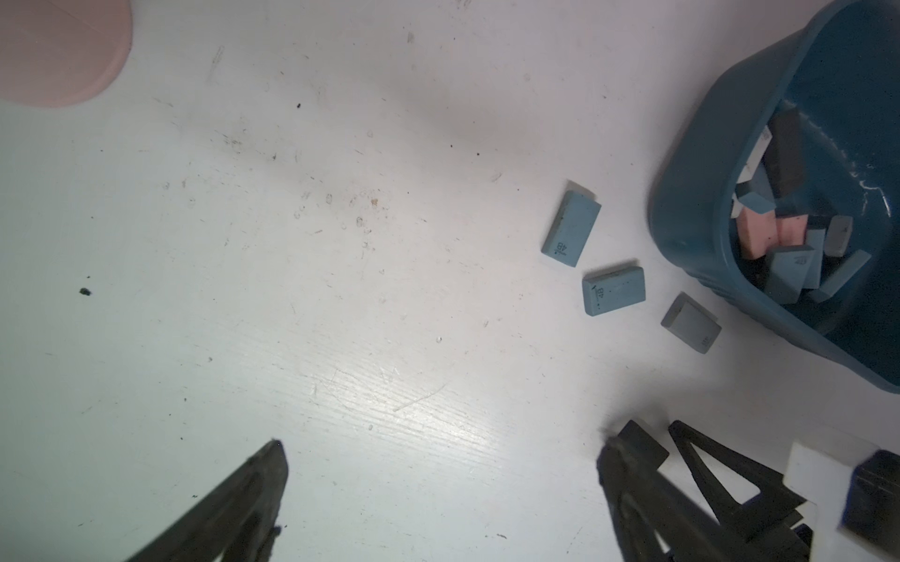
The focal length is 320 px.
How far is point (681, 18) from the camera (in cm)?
21.5
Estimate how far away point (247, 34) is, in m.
0.174
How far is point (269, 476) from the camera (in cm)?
8.6
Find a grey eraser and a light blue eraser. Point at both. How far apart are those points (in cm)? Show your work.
Grey eraser: at (689, 322), depth ≈ 24.7 cm
Light blue eraser: at (789, 260), depth ≈ 23.7 cm
Gap in the image plane ≈ 8.1 cm
Depth gap = 24.7 - 23.7 = 1.0 cm
Straight-line distance = √(gap in the image plane² + depth gap²) = √(8.1² + 1.0²) = 8.2 cm
